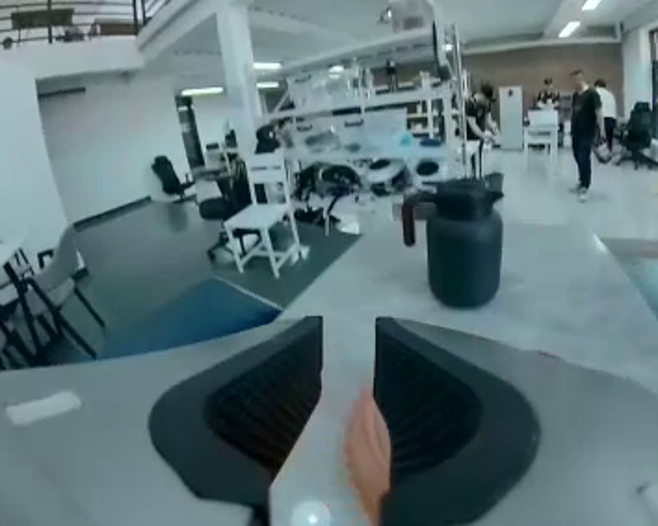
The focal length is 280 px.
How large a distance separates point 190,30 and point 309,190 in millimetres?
2457

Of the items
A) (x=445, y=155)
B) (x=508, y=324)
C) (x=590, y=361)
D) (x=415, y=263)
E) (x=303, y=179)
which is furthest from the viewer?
(x=303, y=179)

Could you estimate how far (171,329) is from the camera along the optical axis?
1.616ft

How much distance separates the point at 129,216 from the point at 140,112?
6.914 ft

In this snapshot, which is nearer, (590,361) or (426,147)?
(590,361)

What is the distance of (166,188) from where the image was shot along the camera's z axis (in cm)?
530.6

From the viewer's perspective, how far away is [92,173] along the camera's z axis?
163.97 inches

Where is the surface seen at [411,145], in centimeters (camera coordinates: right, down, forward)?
(64.6, -89.4, 199.1)

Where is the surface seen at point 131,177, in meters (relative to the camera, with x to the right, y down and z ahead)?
(-3.936, -1.453, 4.817)

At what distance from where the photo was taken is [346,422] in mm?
369

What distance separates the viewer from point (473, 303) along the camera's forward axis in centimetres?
47.5

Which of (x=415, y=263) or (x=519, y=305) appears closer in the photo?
(x=519, y=305)

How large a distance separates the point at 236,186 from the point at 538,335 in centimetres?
232.4

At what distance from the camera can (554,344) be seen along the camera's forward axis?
36.7 cm

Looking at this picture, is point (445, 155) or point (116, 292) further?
point (116, 292)

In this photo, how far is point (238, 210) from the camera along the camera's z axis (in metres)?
2.311

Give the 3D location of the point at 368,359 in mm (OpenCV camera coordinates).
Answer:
(60, 154, 450)

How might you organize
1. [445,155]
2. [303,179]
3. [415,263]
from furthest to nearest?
[303,179] > [445,155] > [415,263]

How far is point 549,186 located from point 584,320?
3.868 metres

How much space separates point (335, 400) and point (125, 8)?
6.062 m

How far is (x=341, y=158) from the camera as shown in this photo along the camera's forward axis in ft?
7.290

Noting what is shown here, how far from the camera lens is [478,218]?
0.412m

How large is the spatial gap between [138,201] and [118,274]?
3.293 m
